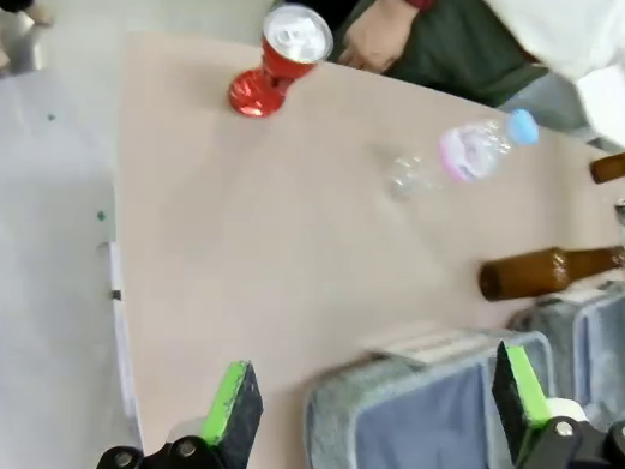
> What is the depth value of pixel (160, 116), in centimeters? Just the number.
36.4
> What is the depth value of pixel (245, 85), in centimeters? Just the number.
37.7
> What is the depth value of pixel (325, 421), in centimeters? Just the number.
32.0
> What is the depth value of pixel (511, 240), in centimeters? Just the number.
60.2
